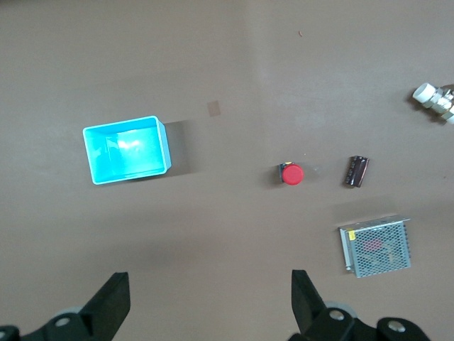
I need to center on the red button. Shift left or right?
right

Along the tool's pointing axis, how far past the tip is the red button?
13.3 inches

